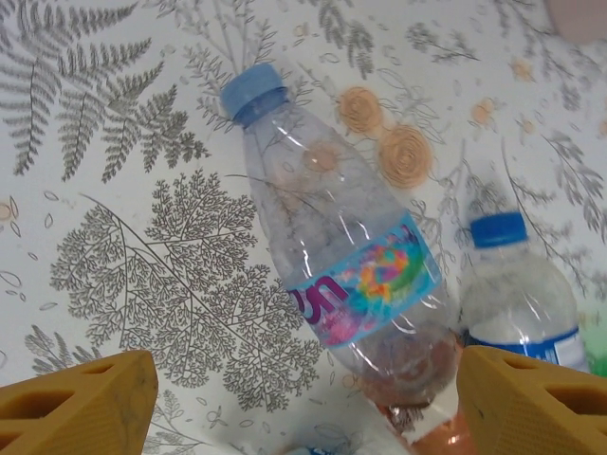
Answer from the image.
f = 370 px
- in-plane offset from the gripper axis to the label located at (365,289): 2.8 cm right, then 3.0 cm down
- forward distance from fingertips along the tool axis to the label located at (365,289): 7.7 cm
